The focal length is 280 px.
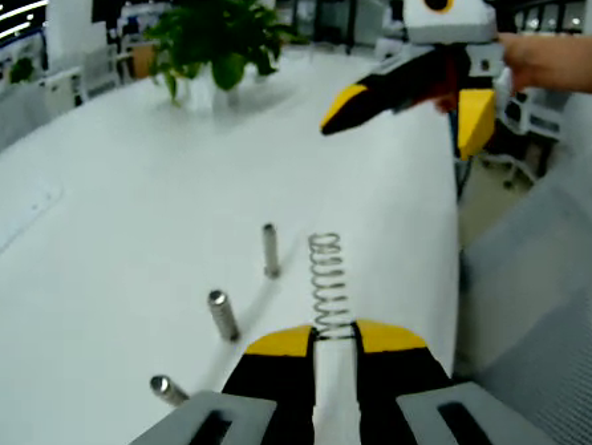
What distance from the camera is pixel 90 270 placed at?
255mm

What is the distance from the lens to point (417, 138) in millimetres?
539

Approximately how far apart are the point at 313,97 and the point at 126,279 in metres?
0.668

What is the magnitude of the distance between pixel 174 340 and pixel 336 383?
0.136m

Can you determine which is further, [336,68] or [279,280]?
[336,68]

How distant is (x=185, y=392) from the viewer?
178 millimetres

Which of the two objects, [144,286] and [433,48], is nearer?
[433,48]

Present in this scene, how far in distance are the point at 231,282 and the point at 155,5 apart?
19.898ft

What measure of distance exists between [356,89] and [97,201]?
386mm

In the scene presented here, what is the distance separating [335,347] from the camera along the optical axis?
215 mm

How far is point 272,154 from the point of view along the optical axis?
0.459 metres

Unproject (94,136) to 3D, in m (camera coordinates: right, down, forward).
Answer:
(-0.495, -0.189, 0.532)

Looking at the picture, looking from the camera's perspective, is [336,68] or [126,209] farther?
[336,68]

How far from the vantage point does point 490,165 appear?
6.826 feet

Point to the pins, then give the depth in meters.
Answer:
(221, 315), 0.192 meters

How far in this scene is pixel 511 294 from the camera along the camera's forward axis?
0.199 m

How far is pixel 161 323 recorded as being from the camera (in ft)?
0.731

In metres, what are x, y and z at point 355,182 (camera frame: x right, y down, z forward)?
(0.086, -0.058, 0.401)
